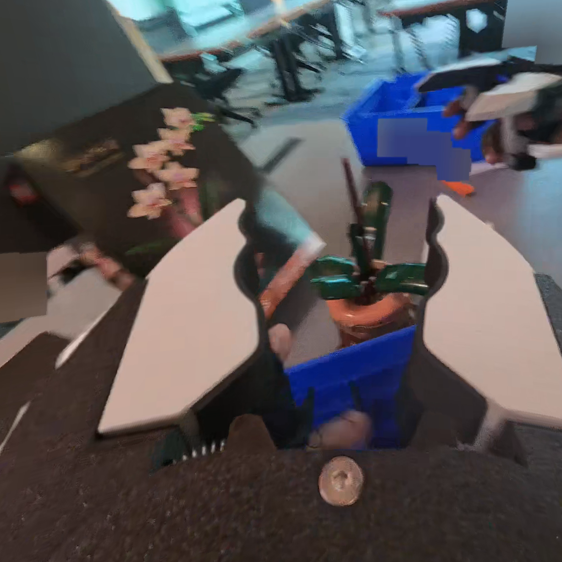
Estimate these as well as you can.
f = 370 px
Which is the far one, point (x=118, y=309) or point (x=424, y=8)? Reply in plain English.
Out of point (x=118, y=309) and point (x=424, y=8), the one further from the camera is point (x=424, y=8).

the depth at point (x=273, y=48)? Reply in plain English.
The depth of point (x=273, y=48) is 3021 millimeters.

Going by depth from the camera, is point (x=74, y=360) the nearer one relative to point (x=94, y=215)? Answer yes or no.
Yes

Please determine whether point (x=285, y=77) is closer to the camera than point (x=509, y=440). Answer yes or no.
No

How much distance lies between point (x=94, y=215) and point (x=74, y=360), point to point? Reply in plain English.
The distance from point (x=94, y=215) to point (x=74, y=360) is 300 millimeters.

